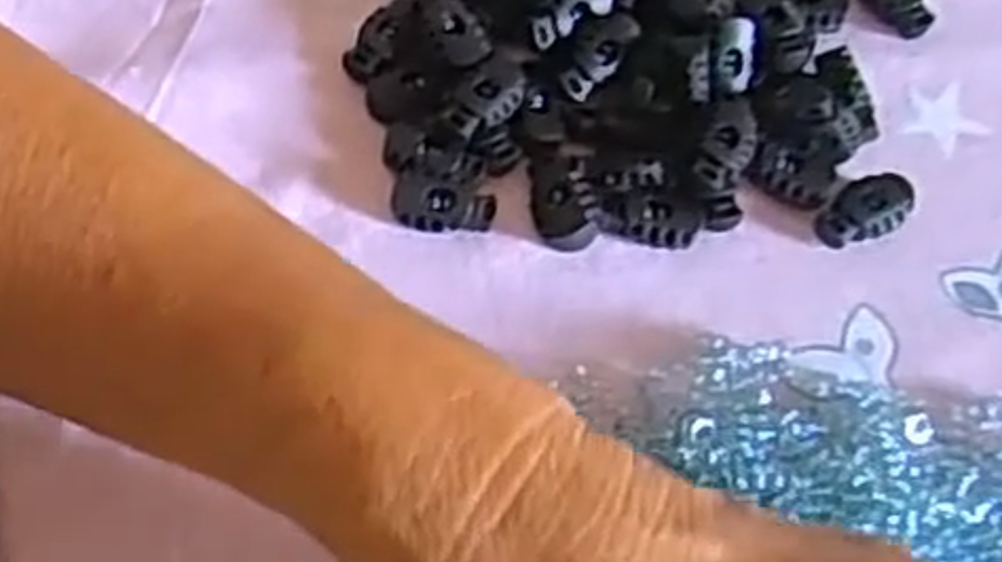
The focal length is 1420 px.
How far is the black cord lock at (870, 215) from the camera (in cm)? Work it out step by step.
Edge pixels: (813, 224), (915, 192)
True size ≈ 3.0 cm
Size in the image = sqrt((915 - 813)^2 + (224 - 192)^2) = 107 px
Depth = focal length * true size / size in the image = 1420 * 3.0 / 107 = 39.8 cm
